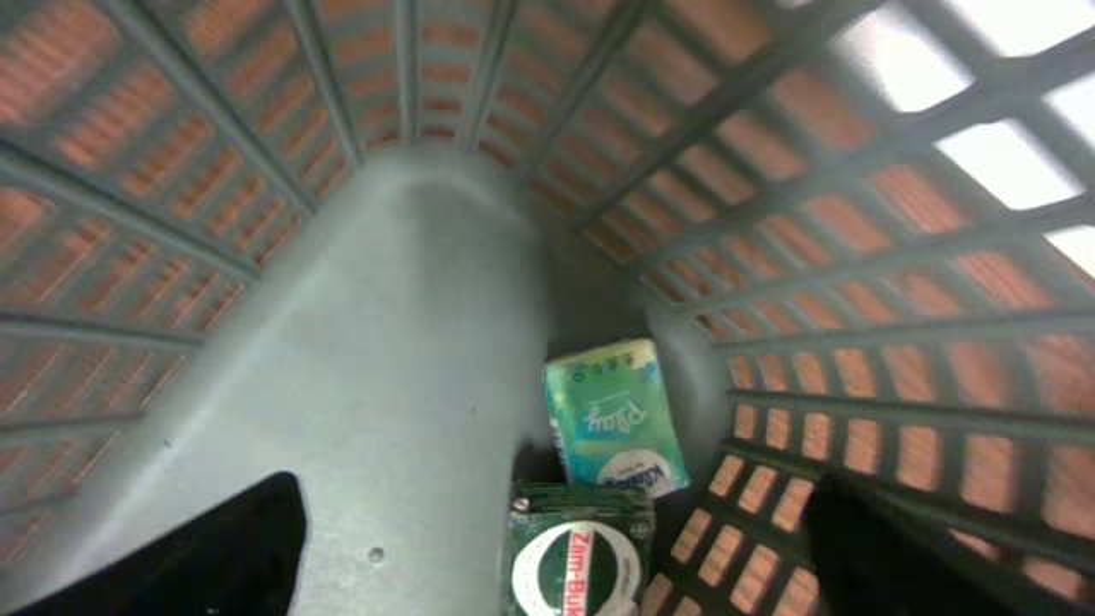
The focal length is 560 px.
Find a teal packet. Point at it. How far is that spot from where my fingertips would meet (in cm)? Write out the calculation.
Where the fingertips would meet: at (545, 505), depth: about 9.5 cm
Teal packet: at (606, 401), depth: about 26.1 cm
Forward = object depth - fingertip depth = 26.1 - 9.5 = 16.6 cm
Right of the fingertips: about 2.7 cm
Down from the fingertips: about 1.0 cm
Straight-line distance = sqrt(forward^2 + right^2 + down^2) = sqrt(16.6^2 + 2.7^2 + 1.0^2) = 16.8 cm
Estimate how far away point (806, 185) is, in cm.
16.6
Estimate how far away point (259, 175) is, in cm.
19.7
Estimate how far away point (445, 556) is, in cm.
26.3
